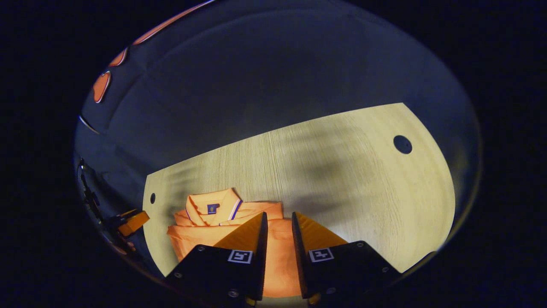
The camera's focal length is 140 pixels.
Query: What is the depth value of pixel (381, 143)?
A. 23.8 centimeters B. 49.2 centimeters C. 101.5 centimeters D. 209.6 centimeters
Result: A. 23.8 centimeters
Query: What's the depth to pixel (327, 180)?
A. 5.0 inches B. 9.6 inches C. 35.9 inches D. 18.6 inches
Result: B. 9.6 inches
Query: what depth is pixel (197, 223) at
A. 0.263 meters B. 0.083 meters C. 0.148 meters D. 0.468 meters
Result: A. 0.263 meters
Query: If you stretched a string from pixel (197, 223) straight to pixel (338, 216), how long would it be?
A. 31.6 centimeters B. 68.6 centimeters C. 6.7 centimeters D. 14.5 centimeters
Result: A. 31.6 centimeters
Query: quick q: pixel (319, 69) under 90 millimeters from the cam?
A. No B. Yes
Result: A. No
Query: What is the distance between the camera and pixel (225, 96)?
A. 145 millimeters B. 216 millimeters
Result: B. 216 millimeters
